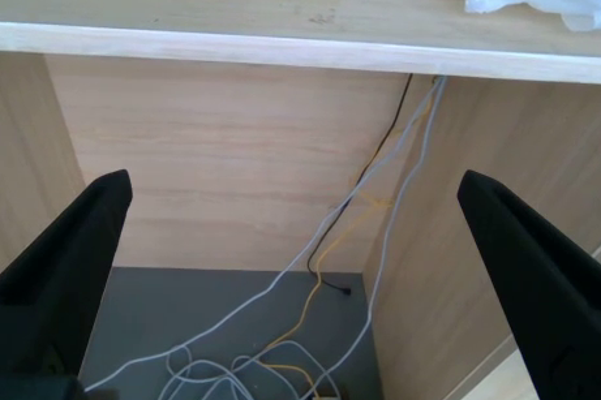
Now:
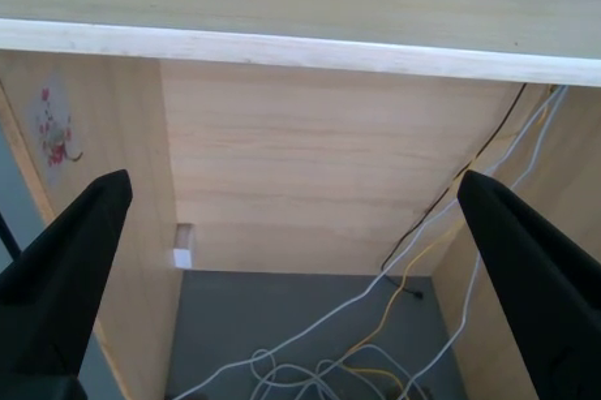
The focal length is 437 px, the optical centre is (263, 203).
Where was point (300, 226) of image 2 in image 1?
[218, 221]
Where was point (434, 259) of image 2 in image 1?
[360, 256]
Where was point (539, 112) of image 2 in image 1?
[423, 105]
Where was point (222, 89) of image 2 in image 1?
[109, 84]
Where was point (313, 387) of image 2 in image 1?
[226, 383]
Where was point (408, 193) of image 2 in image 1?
[319, 188]
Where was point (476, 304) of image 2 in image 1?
[389, 301]
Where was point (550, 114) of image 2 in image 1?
[434, 106]
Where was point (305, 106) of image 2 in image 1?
[195, 100]
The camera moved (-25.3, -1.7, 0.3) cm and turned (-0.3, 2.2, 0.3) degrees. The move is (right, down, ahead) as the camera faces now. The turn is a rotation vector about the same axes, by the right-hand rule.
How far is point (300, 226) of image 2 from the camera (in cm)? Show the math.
In image 1: (218, 221)
Lens distortion: small
Corrected for the turn = (218, 221) rotated by (0.3, -2.2, -0.3) degrees = (201, 219)
Parallax in x = 201 - 300 = -99 px
Pixels from centre = 201 - 263 = -62 px
Depth = (focal length * move right - pixels from centre * move ahead) / parallax = (437 * (-25.3) - (-62) * 0.3) / (-99) = (-11056.1 - (-18.6)) / (-99) = -11037.5 / (-99) = 111.5 cm
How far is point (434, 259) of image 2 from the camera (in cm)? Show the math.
In image 1: (360, 256)
Lens distortion: small
Corrected for the turn = (360, 256) rotated by (0.3, -2.2, -0.3) degrees = (343, 253)
Parallax in x = 343 - 434 = -91 px
Pixels from centre = 343 - 263 = 80 px
Depth = (focal length * move right - pixels from centre * move ahead) / parallax = (437 * (-25.3) - 80 * 0.3) / (-91) = (-11056.1 - 24) / (-91) = -11080.1 / (-91) = 121.8 cm
